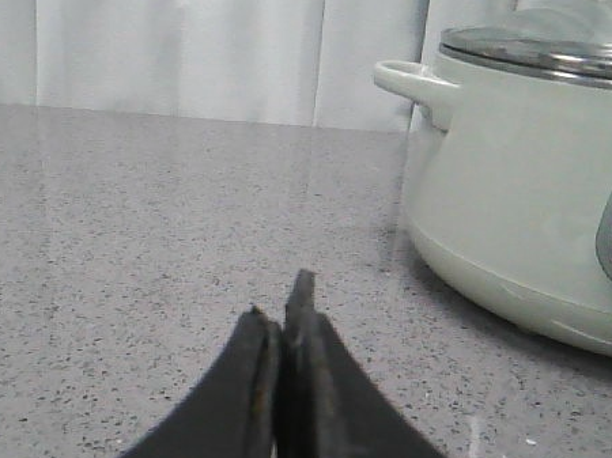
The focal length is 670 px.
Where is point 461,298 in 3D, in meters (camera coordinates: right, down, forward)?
(0.090, 0.040, 0.388)

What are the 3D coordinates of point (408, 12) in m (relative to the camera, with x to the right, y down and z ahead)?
(0.115, -0.242, 0.745)

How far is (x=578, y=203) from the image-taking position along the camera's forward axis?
0.972ft

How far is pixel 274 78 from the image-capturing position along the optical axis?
0.772 meters

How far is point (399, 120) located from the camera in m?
0.796

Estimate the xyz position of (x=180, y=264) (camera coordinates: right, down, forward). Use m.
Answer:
(-0.076, 0.021, 0.400)

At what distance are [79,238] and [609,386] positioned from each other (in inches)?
12.25

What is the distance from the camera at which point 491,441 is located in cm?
26.9

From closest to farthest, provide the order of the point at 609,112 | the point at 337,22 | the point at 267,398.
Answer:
the point at 267,398 < the point at 609,112 < the point at 337,22

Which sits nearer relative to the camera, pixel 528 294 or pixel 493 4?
pixel 528 294

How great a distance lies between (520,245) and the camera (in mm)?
318

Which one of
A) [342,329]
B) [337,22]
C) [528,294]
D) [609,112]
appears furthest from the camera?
[337,22]

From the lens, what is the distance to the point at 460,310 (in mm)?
373

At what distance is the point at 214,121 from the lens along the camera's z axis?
774 millimetres

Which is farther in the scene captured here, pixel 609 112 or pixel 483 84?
pixel 483 84

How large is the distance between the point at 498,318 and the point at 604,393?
0.234ft

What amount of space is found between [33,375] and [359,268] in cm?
20.3

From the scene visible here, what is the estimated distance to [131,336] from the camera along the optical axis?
12.52 inches

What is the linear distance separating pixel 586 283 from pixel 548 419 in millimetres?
62

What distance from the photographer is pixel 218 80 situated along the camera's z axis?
30.52 inches

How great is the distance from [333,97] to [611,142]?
51.8cm

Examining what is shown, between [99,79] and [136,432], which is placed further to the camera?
[99,79]

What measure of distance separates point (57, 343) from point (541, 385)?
0.222m
